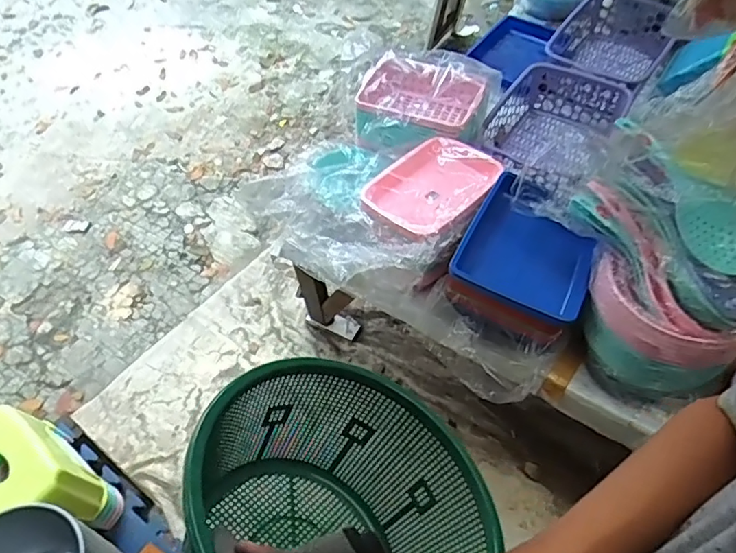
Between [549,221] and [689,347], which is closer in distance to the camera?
[689,347]

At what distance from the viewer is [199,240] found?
1.98 metres

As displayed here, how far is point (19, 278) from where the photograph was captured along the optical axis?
6.185 feet

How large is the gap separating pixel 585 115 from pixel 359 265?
3.028 feet

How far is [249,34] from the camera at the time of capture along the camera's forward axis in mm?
2595

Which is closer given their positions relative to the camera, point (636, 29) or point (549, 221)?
point (549, 221)

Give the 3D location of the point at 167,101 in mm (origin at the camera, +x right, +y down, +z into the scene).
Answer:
(-881, -763, 2458)

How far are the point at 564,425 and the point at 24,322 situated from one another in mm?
1702

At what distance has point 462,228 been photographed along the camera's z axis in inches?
46.66

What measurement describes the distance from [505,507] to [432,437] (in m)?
0.99

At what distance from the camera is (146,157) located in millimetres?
2239

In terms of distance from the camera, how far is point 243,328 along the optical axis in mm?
1735

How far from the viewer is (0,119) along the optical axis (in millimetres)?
2325

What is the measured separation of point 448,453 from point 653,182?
0.66m

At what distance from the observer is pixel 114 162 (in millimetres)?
2244

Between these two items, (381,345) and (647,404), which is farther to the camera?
(381,345)

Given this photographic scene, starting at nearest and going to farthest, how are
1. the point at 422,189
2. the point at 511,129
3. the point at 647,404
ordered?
the point at 647,404 → the point at 422,189 → the point at 511,129

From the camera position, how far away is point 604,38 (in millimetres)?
1779

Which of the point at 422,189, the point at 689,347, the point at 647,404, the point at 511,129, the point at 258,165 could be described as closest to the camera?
the point at 689,347

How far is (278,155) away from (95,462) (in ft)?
4.81

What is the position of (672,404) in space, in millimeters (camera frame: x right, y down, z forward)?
(597, 252, 1064)

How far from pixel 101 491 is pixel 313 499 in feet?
2.10

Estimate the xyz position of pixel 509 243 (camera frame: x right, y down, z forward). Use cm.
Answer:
(30.9, -7.1, 120.6)
